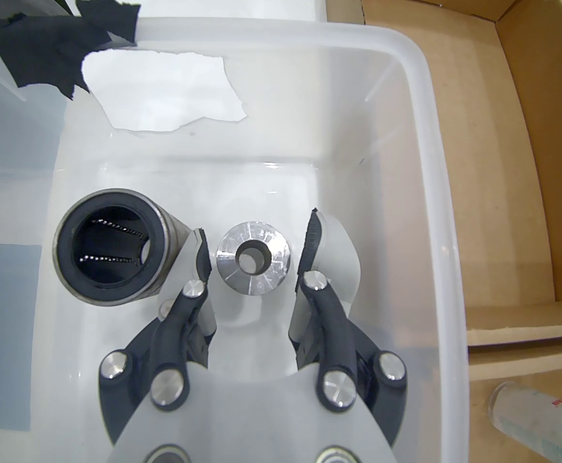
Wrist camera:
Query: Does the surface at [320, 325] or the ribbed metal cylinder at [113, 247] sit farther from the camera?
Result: The ribbed metal cylinder at [113, 247].
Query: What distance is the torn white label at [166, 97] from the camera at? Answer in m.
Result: 0.112 meters.
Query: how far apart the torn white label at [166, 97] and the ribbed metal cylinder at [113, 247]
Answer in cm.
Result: 8.2 centimeters.
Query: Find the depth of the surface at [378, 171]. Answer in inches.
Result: 4.5 inches.
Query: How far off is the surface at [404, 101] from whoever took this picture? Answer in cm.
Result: 9.4 centimeters.
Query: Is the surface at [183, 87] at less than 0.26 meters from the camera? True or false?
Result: True.
